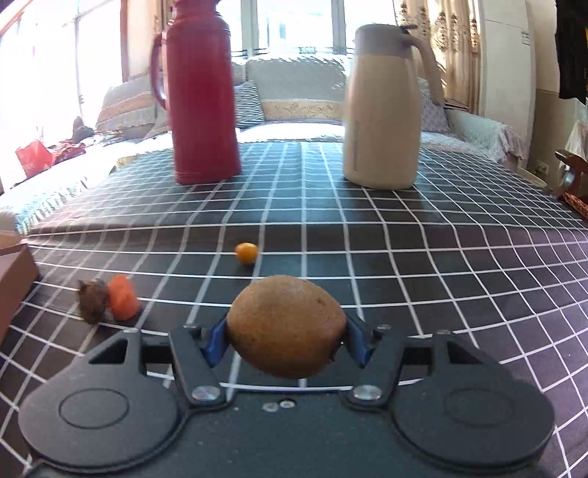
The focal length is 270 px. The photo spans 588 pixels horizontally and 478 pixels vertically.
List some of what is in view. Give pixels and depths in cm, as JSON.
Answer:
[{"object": "beige jug", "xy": [382, 110], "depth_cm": 33.2}, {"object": "orange chunk", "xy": [123, 301], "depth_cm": 19.9}, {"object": "dark fruit", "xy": [92, 299], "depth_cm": 18.4}, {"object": "small orange fruit", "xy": [246, 252], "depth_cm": 26.5}, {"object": "brown kiwi", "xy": [286, 325], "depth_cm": 10.1}, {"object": "tall red thermos", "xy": [202, 92], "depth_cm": 38.0}]

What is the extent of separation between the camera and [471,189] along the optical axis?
15.78 inches

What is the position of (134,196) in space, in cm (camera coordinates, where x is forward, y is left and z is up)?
(41.7, 26.9, 9.3)

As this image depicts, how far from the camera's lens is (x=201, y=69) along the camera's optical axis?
1.178 ft

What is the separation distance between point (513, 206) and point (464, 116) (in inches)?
61.58

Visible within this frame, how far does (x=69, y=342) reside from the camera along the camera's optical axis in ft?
0.566

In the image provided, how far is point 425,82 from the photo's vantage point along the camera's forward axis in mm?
1523

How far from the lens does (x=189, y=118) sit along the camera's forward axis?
0.401 m

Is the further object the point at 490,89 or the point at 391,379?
the point at 490,89

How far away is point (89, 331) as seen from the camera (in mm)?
187

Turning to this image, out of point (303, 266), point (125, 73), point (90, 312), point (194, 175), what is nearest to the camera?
point (90, 312)

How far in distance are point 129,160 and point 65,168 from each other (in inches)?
15.93

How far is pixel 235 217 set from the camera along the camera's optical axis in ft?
1.058

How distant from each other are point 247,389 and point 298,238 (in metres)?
0.174

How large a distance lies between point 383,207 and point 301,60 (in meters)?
1.767

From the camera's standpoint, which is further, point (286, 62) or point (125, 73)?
point (125, 73)

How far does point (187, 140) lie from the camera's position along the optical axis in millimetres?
420

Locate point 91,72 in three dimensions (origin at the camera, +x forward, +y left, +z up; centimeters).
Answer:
(186.4, 211.0, 189.2)
